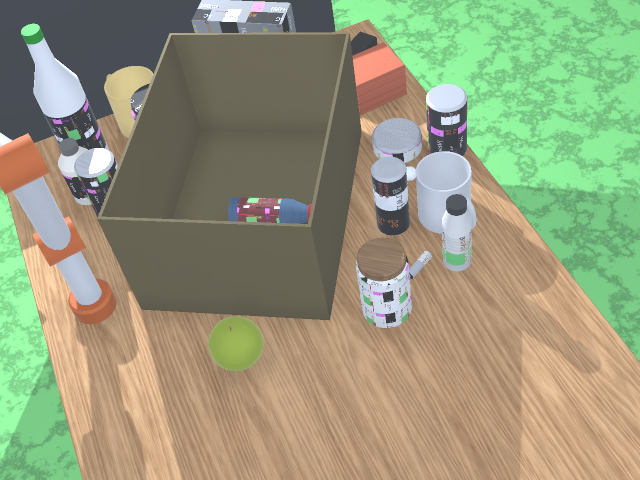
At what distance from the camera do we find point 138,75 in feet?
5.400

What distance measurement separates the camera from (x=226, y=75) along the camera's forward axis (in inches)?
60.16

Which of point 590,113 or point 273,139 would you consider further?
point 590,113

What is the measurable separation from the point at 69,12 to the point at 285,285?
85.0 centimetres

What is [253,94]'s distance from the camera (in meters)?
1.554

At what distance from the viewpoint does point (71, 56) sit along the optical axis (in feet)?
6.122

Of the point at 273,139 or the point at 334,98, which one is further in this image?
the point at 273,139

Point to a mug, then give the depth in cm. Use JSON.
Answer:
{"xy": [441, 177], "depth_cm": 144.3}

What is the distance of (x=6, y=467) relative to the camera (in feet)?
6.714

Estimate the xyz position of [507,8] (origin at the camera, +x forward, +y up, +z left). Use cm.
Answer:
(285.6, 73.5, -59.6)

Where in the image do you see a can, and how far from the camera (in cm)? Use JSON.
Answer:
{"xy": [397, 139], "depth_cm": 152.1}

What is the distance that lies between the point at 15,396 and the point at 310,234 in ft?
4.164

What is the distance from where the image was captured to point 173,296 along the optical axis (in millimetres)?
1362

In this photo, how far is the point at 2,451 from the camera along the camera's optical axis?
2074 millimetres

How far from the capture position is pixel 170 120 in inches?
58.51

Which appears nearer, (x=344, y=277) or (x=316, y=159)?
(x=344, y=277)

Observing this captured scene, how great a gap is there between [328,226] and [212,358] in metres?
0.253

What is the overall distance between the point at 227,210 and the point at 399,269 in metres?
0.394

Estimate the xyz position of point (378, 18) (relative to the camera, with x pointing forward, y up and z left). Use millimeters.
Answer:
(2904, 715, -189)
